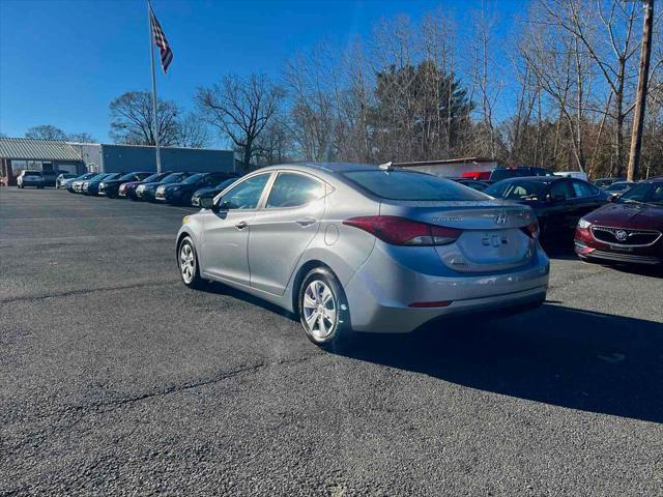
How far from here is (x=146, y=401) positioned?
123 inches

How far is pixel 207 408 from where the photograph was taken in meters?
3.06

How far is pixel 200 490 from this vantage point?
2.28 m

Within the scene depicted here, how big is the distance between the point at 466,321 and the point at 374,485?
1624mm

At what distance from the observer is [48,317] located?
4879 millimetres

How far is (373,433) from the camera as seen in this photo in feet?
9.20

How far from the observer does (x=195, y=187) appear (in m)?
22.5

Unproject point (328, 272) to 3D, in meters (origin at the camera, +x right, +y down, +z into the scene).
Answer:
(-0.02, 0.20, 3.90)

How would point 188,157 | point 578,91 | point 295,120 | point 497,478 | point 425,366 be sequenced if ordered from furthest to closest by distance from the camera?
point 188,157 > point 295,120 > point 578,91 > point 425,366 > point 497,478

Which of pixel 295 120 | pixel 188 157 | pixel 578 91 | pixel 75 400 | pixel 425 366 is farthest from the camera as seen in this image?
pixel 188 157

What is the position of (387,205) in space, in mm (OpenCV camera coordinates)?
(424, -323, 3607)

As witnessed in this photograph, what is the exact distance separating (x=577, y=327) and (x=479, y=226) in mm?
1956

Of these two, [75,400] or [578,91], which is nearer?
[75,400]

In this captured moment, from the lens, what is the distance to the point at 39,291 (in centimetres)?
589

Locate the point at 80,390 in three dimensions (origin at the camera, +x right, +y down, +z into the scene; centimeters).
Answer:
(-171, 97, 326)

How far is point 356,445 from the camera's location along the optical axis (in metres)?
2.67

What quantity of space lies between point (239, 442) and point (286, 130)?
154 ft

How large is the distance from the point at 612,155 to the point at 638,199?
3595 centimetres

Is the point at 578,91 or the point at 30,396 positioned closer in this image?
the point at 30,396

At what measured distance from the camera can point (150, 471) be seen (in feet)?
7.91

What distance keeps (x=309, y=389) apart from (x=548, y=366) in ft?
6.26

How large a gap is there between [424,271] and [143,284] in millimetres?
4369

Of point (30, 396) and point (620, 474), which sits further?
point (30, 396)
